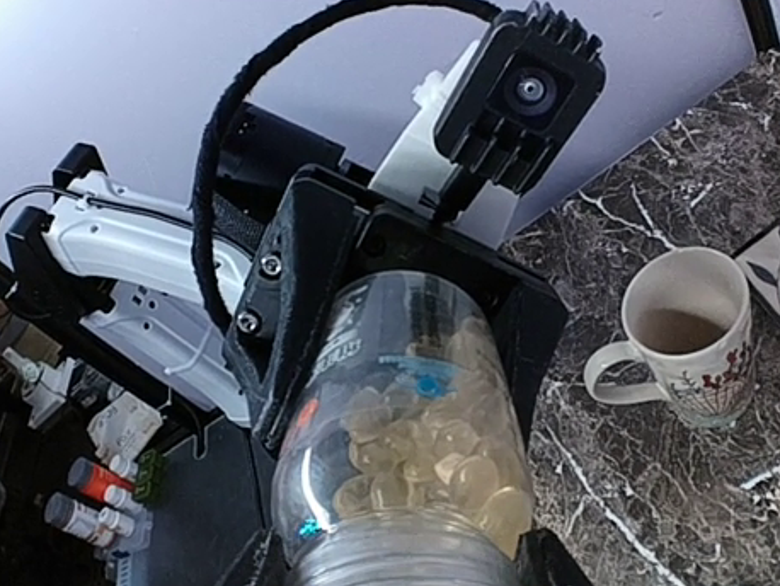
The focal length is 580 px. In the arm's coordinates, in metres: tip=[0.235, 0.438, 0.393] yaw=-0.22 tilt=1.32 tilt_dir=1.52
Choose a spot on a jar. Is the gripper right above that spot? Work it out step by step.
Jar: pixel (404, 498)
Going straight down, the gripper lands at: (403, 557)
Gap right in the image ≈ 0.009 m
Gap up in the image ≈ 0.005 m
Image right, in the arm's axes = (cos(yaw), sin(yaw)) = (cos(-0.22), sin(-0.22)) = (0.976, -0.218)
Image up, in the arm's axes = (-sin(yaw), cos(yaw)) = (0.218, 0.976)
Move = gap right * image right + gap up * image up = 0.009 * (0.976, -0.218) + 0.005 * (0.218, 0.976) = (0.010, 0.003) m
Target = tip + move = (0.235, 0.438) + (0.010, 0.003) = (0.245, 0.441) m
Distance to move = sqrt(0.010^2 + 0.003^2) = 0.010 m
Lined up (within 0.02 m)? 0.010 < 0.02, so yes
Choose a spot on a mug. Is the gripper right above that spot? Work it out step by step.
Mug: pixel (687, 302)
Going straight down, the gripper lands at: (403, 557)
Gap right in the image ≈ 0.074 m
Gap up in the image ≈ 0.240 m
Image right, in the arm's axes = (cos(yaw), sin(yaw)) = (cos(-0.22), sin(-0.22)) = (0.976, -0.218)
Image up, in the arm's axes = (-sin(yaw), cos(yaw)) = (0.218, 0.976)
Move = gap right * image right + gap up * image up = 0.074 * (0.976, -0.218) + 0.240 * (0.218, 0.976) = (0.125, 0.218) m
Target = tip + move = (0.235, 0.438) + (0.125, 0.218) = (0.360, 0.656) m
Distance to move = sqrt(0.125^2 + 0.218^2) = 0.251 m
Lined up (within 0.02 m)? 0.251 >= 0.02, so no
